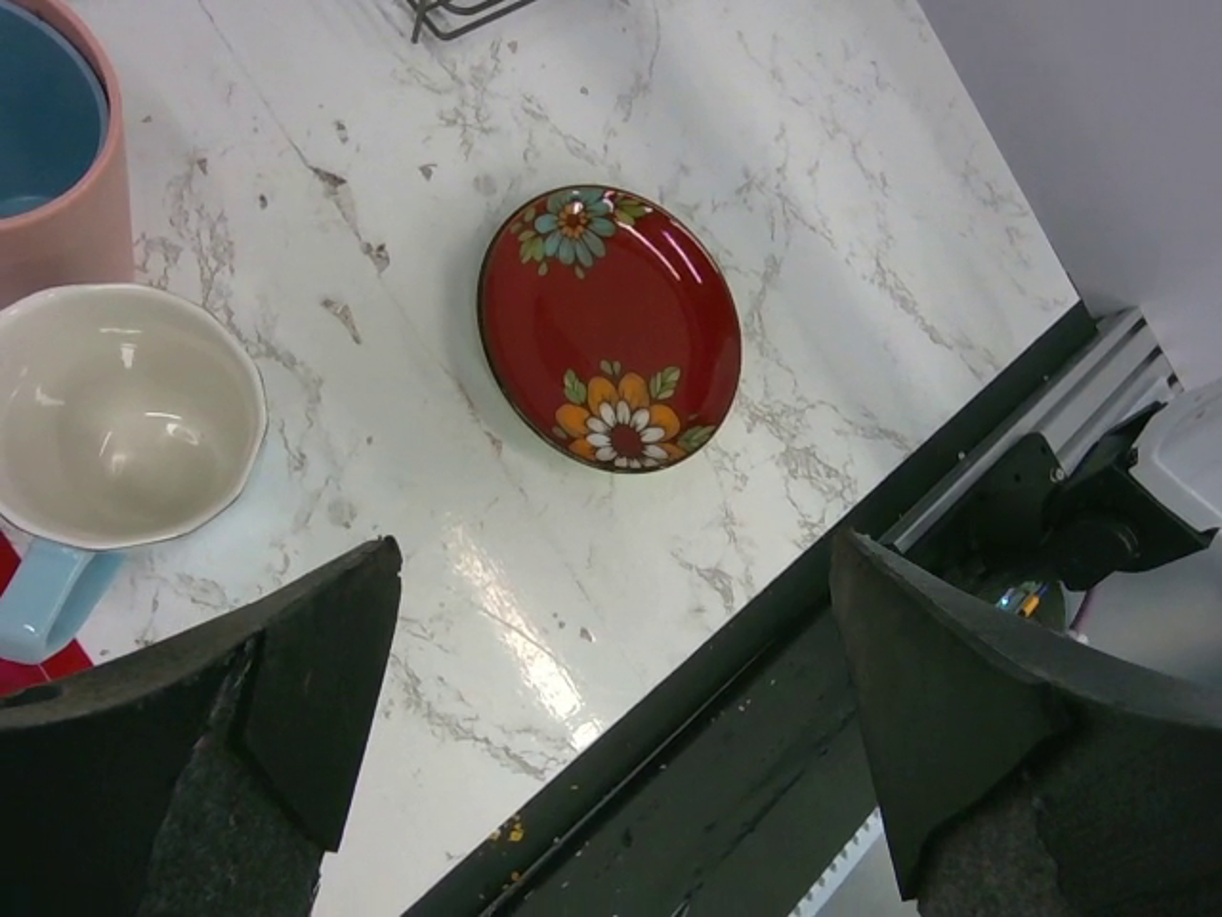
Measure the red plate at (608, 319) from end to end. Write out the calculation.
Actual span ≈ 15.6 cm
Edge pixels: (506, 225), (712, 432)
Span in the image = √((712 − 506)² + (432 − 225)²) = 292 px
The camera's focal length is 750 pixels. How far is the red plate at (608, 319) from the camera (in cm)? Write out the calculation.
Distance = focal length × actual span / span in the image = 750 × 15.6 / 292 = 40.1 cm
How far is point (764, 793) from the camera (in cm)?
41.7
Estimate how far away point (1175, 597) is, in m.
0.61
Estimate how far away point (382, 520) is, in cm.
35.9
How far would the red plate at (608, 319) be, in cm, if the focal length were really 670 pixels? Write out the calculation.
Distance = focal length × actual span / span in the image = 670 × 15.6 / 292 = 35.8 cm
